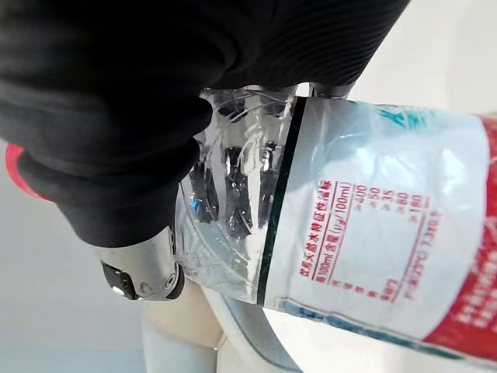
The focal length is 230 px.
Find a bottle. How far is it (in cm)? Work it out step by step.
Position in the image: (344, 214)
Opposite edges: (331, 325), (360, 102)
Span in the image = √((360 − 331)² + (325 − 102)²) = 225 px
True span ≈ 7.5 cm
Distance = focal length × true span / span in the image = 230 × 7.5 / 225 = 7.7 cm
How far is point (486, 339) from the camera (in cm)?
6.5
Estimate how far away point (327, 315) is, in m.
0.079
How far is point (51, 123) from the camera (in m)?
0.047
